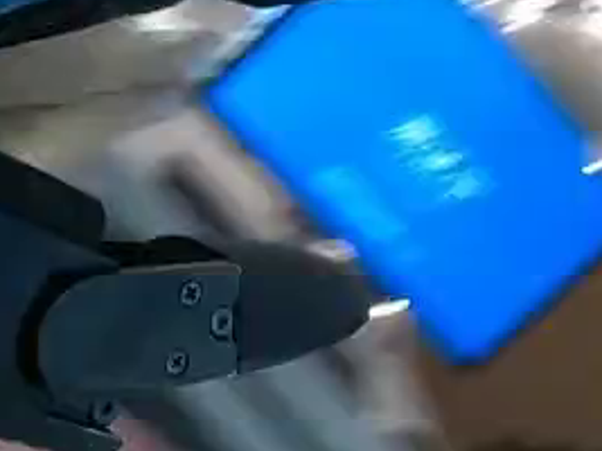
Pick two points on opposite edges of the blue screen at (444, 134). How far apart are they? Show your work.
Actual size: about 34.7 cm
Edges: (339, 236), (521, 61)
Size in pixels = sqrt((521 - 339)^2 + (236 - 61)^2) = 252 px
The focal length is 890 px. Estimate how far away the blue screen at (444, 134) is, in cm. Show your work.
Depth = focal length * actual size / size in pixels = 890 * 34.7 / 252 = 122.6 cm
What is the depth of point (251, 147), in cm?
118.8
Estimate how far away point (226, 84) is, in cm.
118.0
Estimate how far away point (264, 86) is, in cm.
118.2
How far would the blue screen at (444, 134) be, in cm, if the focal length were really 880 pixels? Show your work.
Depth = focal length * actual size / size in pixels = 880 * 34.7 / 252 = 121.2 cm
